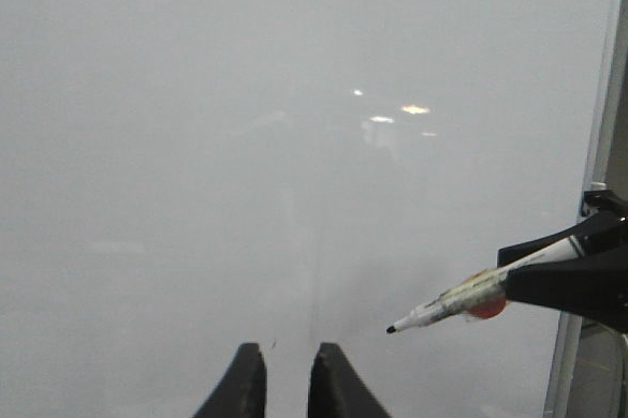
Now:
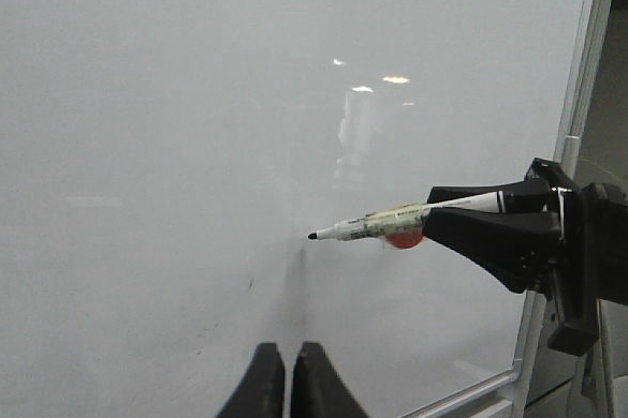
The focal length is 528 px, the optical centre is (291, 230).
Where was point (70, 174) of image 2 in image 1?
[94, 228]
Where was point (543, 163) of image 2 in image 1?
moved
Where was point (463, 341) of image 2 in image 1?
[491, 391]
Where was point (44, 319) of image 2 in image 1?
[63, 375]
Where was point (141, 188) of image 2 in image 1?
[164, 240]
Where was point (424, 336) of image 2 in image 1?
[451, 386]
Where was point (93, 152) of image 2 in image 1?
[118, 206]
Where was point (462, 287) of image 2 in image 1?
[489, 335]
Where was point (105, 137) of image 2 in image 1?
[130, 191]
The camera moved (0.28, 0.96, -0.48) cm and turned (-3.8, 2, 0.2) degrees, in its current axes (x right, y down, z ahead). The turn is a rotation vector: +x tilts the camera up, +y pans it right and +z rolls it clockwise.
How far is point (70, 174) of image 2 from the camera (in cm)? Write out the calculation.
Match in image 1: (94, 228)
Lens distortion: small
With the camera's turn undone = (94, 228) rotated by (3.8, -2, -0.2) degrees = (72, 193)
Disparity in y = 193 - 174 = 19 px
Pixels from centre = 193 - 230 = -37 px
Depth = (focal length · move down - pixels from centre · move ahead) / disparity = (528 · 0.96 - (-37) · (-0.48)) / 19 = (506.88 - 17.76) / 19 = 489.12 / 19 = 25.7 cm
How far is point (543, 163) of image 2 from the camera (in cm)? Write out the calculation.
Match in image 1: it moved, so can't triangulate
Depth by eye ≈ 38.0 cm
